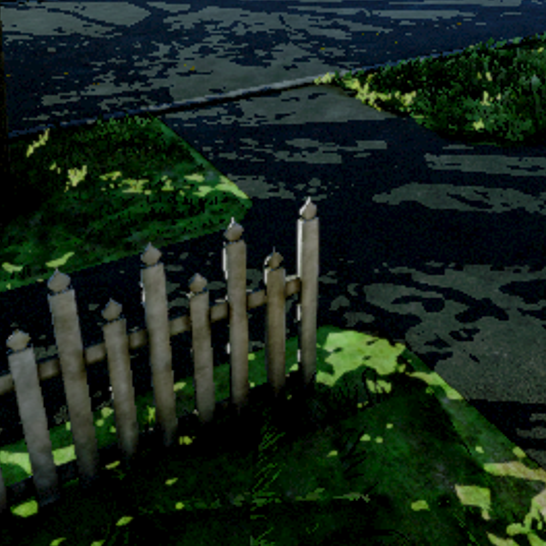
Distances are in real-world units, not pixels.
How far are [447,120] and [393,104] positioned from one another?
0.82 metres

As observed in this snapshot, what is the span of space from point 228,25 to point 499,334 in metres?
7.95

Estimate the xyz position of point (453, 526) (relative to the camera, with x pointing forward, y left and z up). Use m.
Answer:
(2.98, -0.74, -0.98)

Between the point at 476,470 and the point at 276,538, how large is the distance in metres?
0.94

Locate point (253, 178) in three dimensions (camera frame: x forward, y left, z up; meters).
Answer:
(5.65, 0.16, 0.84)

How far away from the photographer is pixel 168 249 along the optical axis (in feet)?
15.6

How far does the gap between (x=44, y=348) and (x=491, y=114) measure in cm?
491

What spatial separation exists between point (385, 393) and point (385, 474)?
47 centimetres

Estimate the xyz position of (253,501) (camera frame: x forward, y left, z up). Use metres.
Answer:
(3.08, 0.08, -0.91)

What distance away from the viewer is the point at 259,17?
35.1 feet

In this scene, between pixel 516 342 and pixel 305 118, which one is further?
pixel 305 118

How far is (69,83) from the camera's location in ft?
26.3

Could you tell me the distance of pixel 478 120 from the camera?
6.40m

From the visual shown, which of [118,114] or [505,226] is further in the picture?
[118,114]

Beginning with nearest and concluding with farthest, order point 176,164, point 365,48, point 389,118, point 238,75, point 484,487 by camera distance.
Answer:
point 484,487, point 176,164, point 389,118, point 238,75, point 365,48

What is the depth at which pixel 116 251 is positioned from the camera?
476 centimetres

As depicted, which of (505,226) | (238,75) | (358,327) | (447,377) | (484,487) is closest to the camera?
(484,487)

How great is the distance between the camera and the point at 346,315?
4.15 metres

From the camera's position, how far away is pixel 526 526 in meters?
2.97

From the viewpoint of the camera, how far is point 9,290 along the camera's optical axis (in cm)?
438

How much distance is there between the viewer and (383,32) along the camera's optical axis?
9.90 m

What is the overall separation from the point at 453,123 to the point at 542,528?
14.6 ft

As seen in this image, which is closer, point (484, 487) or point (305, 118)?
point (484, 487)
